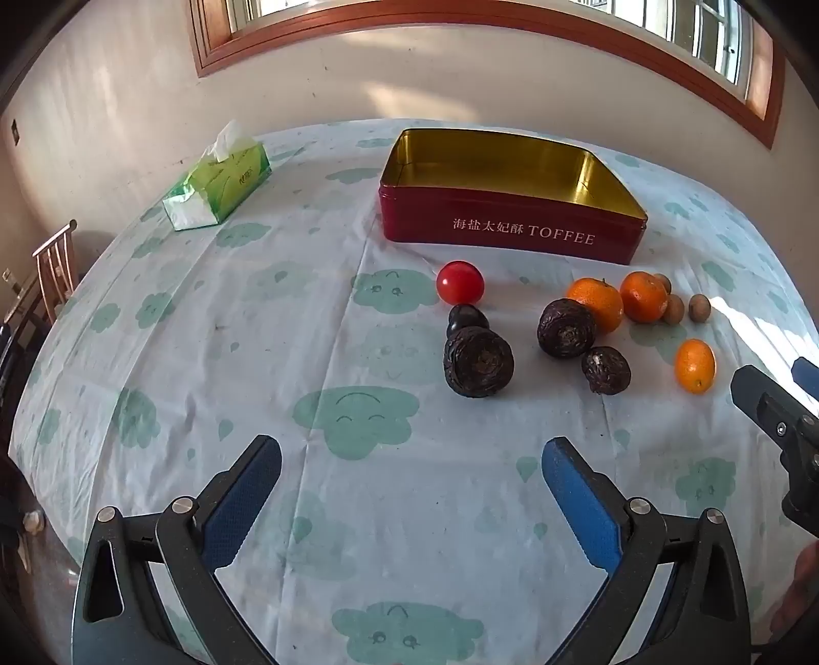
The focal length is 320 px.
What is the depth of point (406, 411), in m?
0.169
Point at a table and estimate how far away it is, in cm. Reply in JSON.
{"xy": [359, 512], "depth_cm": 13.8}
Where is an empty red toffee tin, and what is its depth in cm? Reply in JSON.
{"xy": [512, 235], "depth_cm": 23.0}
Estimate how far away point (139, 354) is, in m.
0.198
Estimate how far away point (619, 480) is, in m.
0.136
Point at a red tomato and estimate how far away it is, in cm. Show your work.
Position in the image: (459, 282)
Edge pixels: (435, 283), (484, 283)
Span in the image = 484 - 435 = 49 px
Physical span ~ 3.1 cm
Distance from the camera = focal length * physical span / span in the image = 320 * 3.1 / 49 = 20.2 cm
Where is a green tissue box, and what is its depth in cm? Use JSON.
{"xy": [218, 186], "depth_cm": 28.0}
